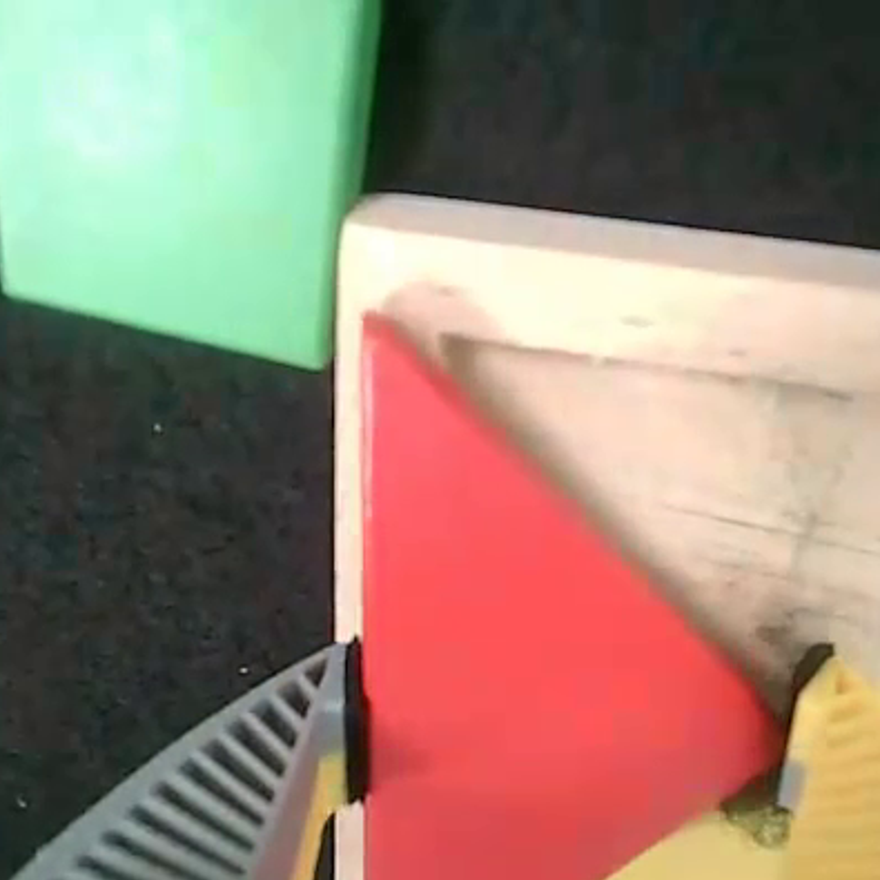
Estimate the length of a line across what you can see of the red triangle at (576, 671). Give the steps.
Actual span ~ 4.2 cm
Opposite edges: (364, 673), (736, 671)
Span in pixels = sqrt((736 - 364)**2 + (673 - 671)**2) = 372 px
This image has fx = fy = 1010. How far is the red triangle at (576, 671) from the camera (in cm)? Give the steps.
Distance = focal length * actual span / span in pixels = 1010 * 4.2 / 372 = 11.4 cm
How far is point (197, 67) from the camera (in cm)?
9.1
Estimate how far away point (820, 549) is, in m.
0.11
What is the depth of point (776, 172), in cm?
8.9
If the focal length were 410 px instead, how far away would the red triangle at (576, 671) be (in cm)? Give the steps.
Distance = focal length * actual span / span in pixels = 410 * 4.2 / 372 = 4.6 cm
